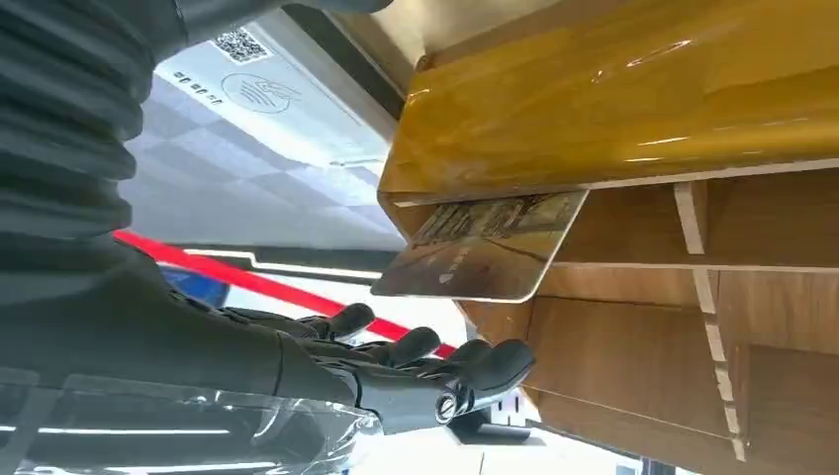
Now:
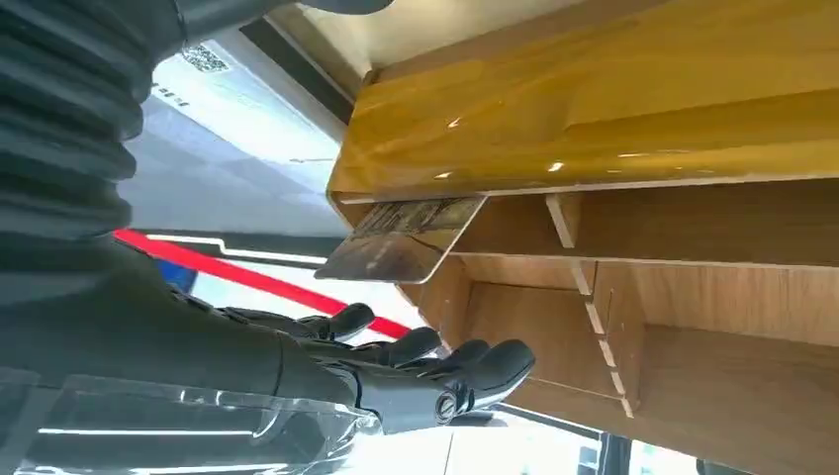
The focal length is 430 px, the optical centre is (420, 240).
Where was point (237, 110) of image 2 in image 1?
[275, 105]
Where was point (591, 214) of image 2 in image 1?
[727, 211]
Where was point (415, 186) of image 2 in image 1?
[490, 181]
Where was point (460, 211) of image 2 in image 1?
[555, 209]
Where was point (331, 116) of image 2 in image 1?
[380, 108]
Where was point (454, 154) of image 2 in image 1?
[542, 140]
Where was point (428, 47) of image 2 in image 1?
[496, 22]
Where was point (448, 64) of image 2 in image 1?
[523, 38]
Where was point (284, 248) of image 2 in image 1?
[313, 261]
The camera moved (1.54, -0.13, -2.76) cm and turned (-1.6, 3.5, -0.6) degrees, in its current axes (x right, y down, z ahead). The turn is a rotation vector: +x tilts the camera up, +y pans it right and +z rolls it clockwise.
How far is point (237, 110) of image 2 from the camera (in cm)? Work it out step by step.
In image 1: (275, 105)
Lens distortion: small
Without the rotation = (275, 105) rotated by (1.6, -3.5, 0.6) degrees = (245, 87)
Parallax in y = 87 − 110 = -23 px
Pixels from centre = 87 − 240 = -153 px
Depth = (focal length × move down − pixels from centre × move ahead) ÷ parallax = (430 × (-0.13) − (-153) × (-2.76)) ÷ (-23) = (-55.9 − 422.28) ÷ (-23) = -478.18 ÷ (-23) = 20.8 cm
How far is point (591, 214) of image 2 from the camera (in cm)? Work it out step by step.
In image 1: (727, 211)
Lens distortion: small
Without the rotation = (727, 211) rotated by (1.6, -3.5, 0.6) degrees = (690, 203)
Parallax in x = 690 − 591 = 99 px
Pixels from centre = 690 − 420 = 270 px
Depth = (focal length × move right − pixels from centre × move ahead) ÷ parallax = (430 × 1.54 − 270 × (-2.76)) ÷ 99 = (662.2 − (-745.2)) ÷ 99 = 1407.4 ÷ 99 = 14.2 cm
